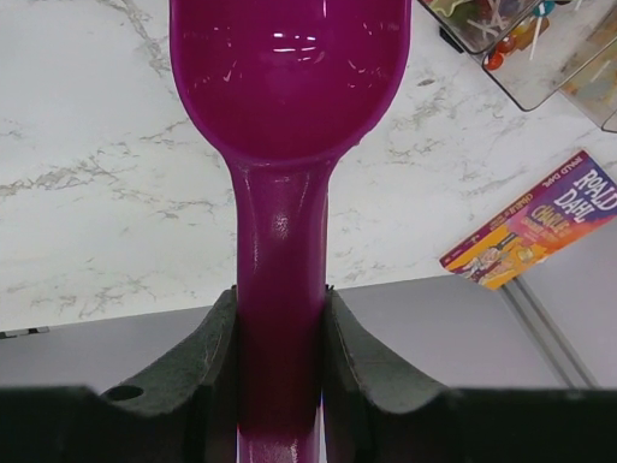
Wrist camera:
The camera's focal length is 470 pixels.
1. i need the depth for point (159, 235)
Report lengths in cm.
39.9 cm
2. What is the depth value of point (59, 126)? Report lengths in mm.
295 mm
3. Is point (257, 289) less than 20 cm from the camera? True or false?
true
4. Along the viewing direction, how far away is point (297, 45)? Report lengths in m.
0.106 m
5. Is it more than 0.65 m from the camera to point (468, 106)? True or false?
false
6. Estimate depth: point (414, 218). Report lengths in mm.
502 mm
